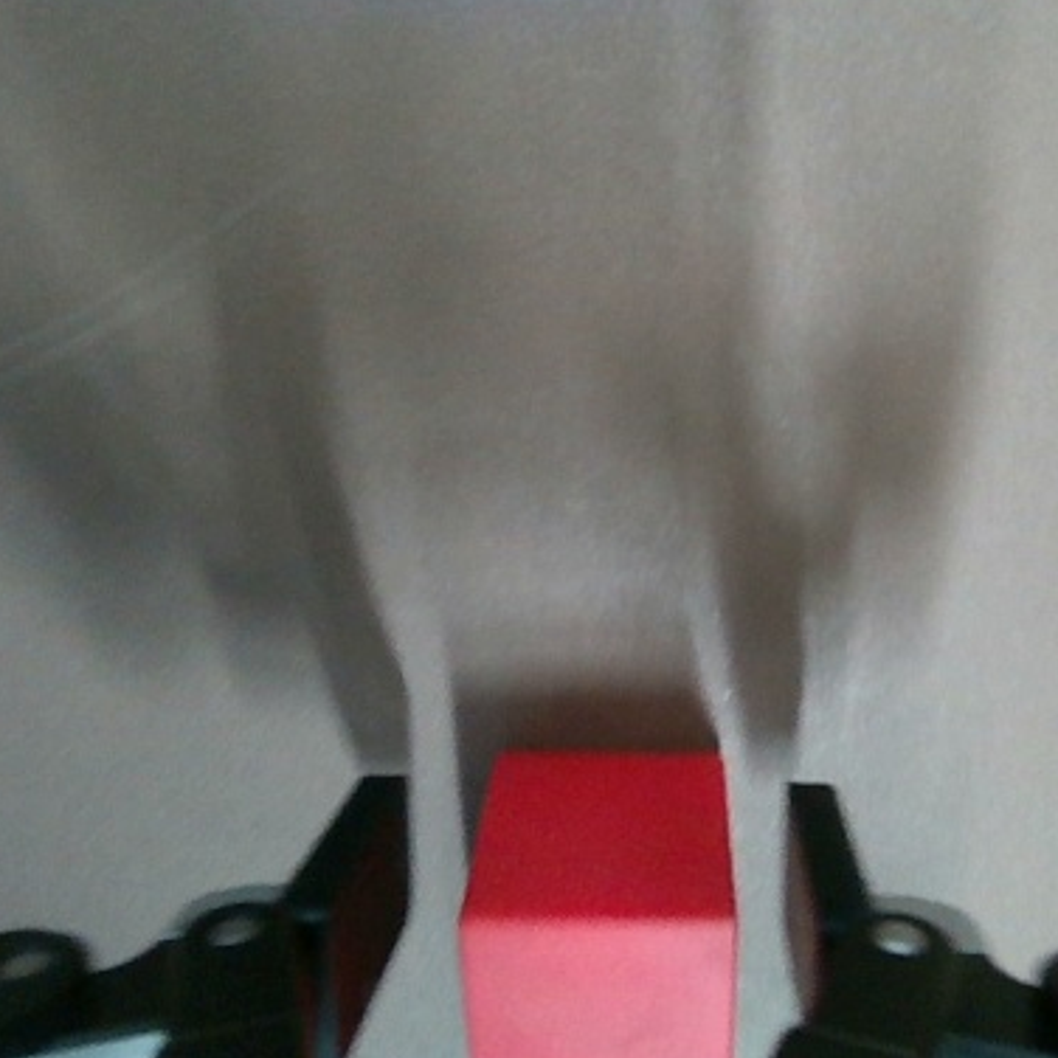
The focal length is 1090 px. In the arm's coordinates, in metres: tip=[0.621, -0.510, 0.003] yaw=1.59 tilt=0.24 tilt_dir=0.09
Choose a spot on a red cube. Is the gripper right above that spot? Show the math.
Red cube: pixel (603, 952)
Spot straight below the gripper: (595, 883)
Offset right in the image ≈ 0.002 m
Offset up in the image ≈ 0.018 m, after correcting for the viewing angle (in raw pixels, the point is below the landing spot)
Image right, in the arm's axes = (cos(yaw), sin(yaw)) = (cos(1.59), sin(1.59)) = (-0.019, 1.000)
Image up, in the arm's axes = (-sin(yaw), cos(yaw)) = (-1.000, -0.019)
Move = offset right × image right + offset up × image up = 0.002 × (-0.019, 1.000) + 0.018 × (-1.000, -0.019) = (-0.018, 0.002) m
Goal = tip + move = (0.621, -0.510) + (-0.018, 0.002) = (0.603, -0.508) m
Length of the move = √((-0.018)² + 0.002²) = 0.018 m
Lined up (within 0.02 m)? 0.018 < 0.02, so yes
